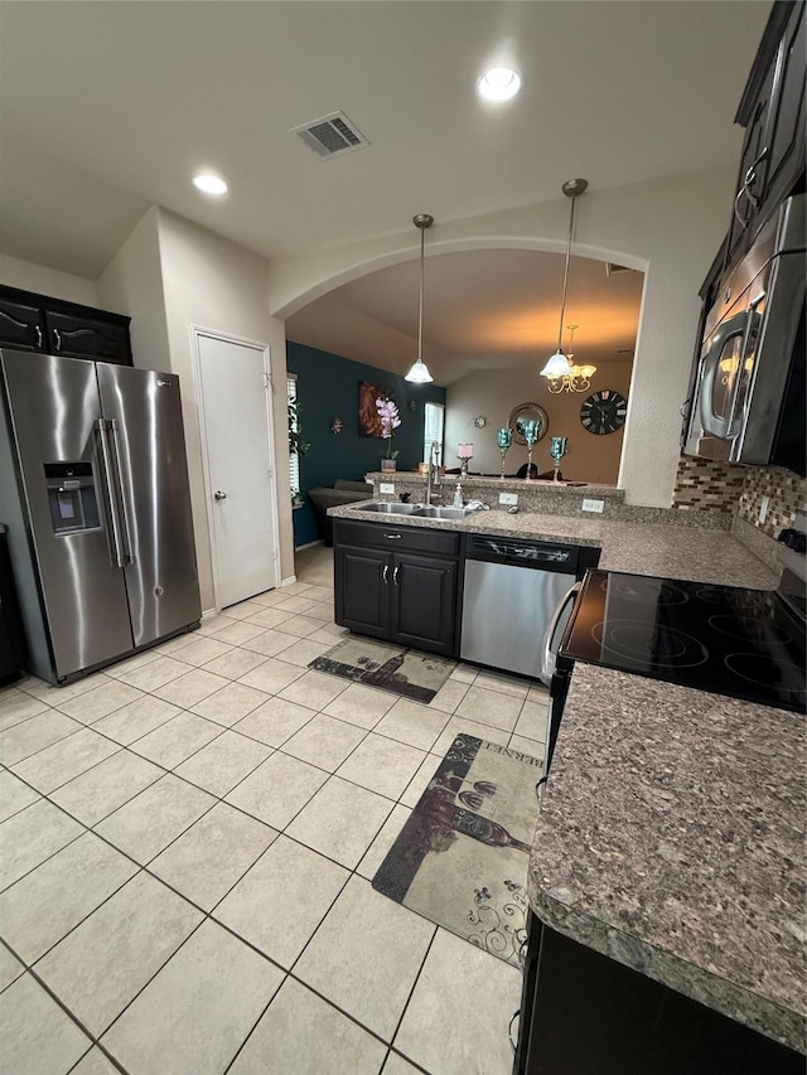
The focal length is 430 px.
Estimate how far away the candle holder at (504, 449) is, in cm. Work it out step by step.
Opposite edges: (500, 428), (504, 478)
Physical size ~ 34.1 cm
Apparent size = sqrt((504 - 500)**2 + (478 - 428)**2) = 50 px
Distance = focal length * physical size / apparent size = 430 * 34.1 / 50 = 293.3 cm
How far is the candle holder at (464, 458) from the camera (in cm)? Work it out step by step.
Opposite edges: (466, 443), (463, 479)
Physical size ~ 24.7 cm
Apparent size = sqrt((466 - 463)**2 + (479 - 443)**2) = 36 px
Distance = focal length * physical size / apparent size = 430 * 24.7 / 36 = 295.0 cm
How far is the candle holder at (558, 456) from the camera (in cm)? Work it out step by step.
Opposite edges: (558, 436), (558, 482)
Physical size ~ 29.0 cm
Apparent size = 482 - 436 = 46 px
Distance = focal length * physical size / apparent size = 430 * 29.0 / 46 = 271.1 cm
